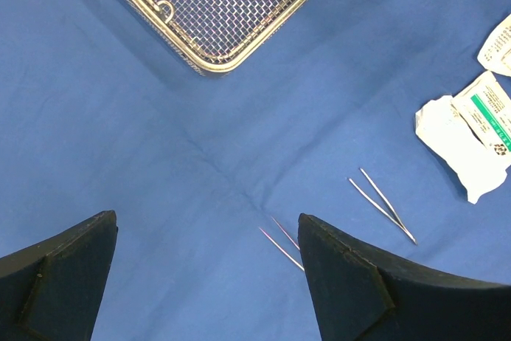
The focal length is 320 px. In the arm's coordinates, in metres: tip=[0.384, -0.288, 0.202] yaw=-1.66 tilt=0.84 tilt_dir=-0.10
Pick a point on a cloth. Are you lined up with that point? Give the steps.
Cloth: pixel (65, 125)
Where the gripper would land, going straight down: (207, 191)
Gap right in the image ≈ -0.142 m
Gap up in the image ≈ 0.067 m
Image right, in the arm's axes = (cos(yaw), sin(yaw)) = (cos(-1.66), sin(-1.66)) = (-0.089, -0.996)
Image up, in the arm's axes = (-sin(yaw), cos(yaw)) = (0.996, -0.089)
Move = gap right · image right + gap up · image up = -0.142 · (-0.089, -0.996) + 0.067 · (0.996, -0.089) = (0.079, 0.135) m
New position = tip + move = (0.384, -0.288) + (0.079, 0.135) = (0.463, -0.153) m
Distance to move = √(0.079² + 0.135²) = 0.156 m
Lined up (within 0.02 m)? 0.156 ≥ 0.02, so no
